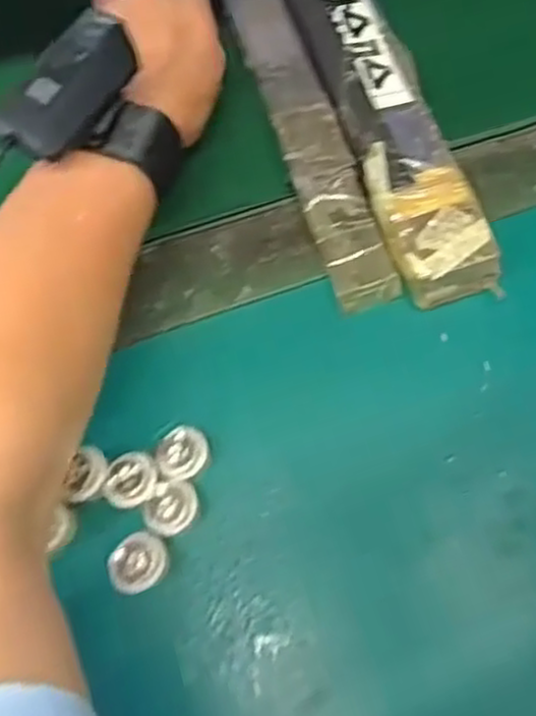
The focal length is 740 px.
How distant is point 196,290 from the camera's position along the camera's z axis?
15.74 inches

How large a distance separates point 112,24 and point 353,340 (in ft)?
0.721

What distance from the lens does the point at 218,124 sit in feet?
1.443

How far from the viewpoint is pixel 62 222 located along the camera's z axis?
1.047 ft

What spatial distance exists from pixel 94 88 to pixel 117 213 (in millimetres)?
56

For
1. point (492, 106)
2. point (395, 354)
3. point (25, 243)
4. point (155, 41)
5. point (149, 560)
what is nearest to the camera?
point (25, 243)

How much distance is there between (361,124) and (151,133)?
111 mm

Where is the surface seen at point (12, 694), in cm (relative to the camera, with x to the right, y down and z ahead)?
(-6.4, 8.3, 23.1)

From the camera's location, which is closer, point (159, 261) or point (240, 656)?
point (240, 656)

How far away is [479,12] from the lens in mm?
915

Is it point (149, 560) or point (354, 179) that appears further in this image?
point (354, 179)

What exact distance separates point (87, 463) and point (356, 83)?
23.8cm

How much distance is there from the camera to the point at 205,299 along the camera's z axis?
397mm

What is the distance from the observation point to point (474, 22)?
0.926m

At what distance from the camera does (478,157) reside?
41.0 cm

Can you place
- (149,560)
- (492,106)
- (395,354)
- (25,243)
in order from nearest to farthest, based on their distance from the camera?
(25,243)
(149,560)
(395,354)
(492,106)

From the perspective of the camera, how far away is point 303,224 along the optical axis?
1.316 ft

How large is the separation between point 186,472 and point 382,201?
6.32 inches

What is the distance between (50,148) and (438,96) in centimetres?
82.9

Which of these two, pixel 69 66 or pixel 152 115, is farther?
pixel 152 115

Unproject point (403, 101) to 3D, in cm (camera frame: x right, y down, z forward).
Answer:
(7.6, -14.6, 39.4)

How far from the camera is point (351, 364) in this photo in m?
0.447

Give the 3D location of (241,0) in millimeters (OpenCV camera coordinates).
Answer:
(-19, -229, 447)
